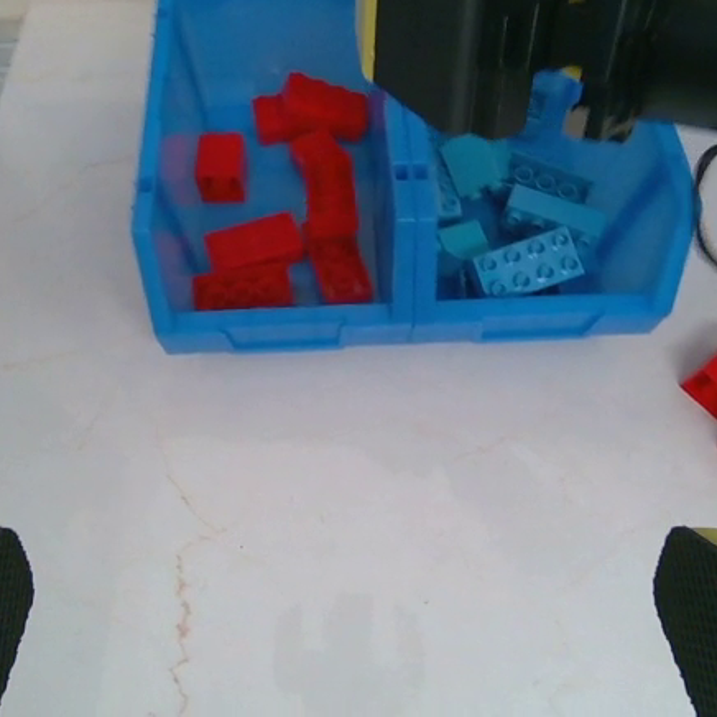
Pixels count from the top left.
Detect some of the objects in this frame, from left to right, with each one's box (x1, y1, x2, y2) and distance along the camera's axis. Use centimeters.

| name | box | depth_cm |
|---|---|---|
| red toy brick | [192, 263, 294, 311] | 42.7 |
| red toy brick | [196, 133, 247, 204] | 45.4 |
| red toy brick | [206, 212, 304, 273] | 44.0 |
| red toy brick | [253, 95, 304, 145] | 48.2 |
| red toy brick | [281, 72, 368, 141] | 47.3 |
| red toy brick | [289, 130, 358, 238] | 46.0 |
| red toy brick | [309, 238, 373, 304] | 42.0 |
| blue plastic bin | [405, 74, 694, 342] | 38.0 |
| blue toy brick | [437, 186, 464, 224] | 44.5 |
| blue toy brick | [439, 220, 490, 260] | 42.2 |
| blue toy brick | [472, 227, 584, 298] | 39.8 |
| blue toy brick | [502, 184, 607, 250] | 43.2 |
| blue toy brick | [508, 151, 592, 204] | 45.5 |

